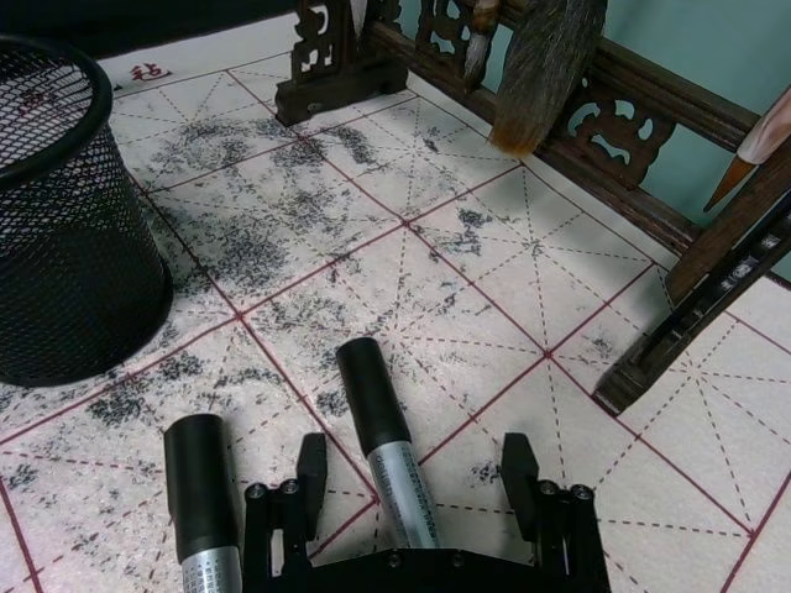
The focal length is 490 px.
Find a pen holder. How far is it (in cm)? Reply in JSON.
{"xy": [61, 224], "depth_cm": 15.0}
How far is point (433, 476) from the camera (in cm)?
18.7
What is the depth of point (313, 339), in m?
0.219
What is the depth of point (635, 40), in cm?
28.2
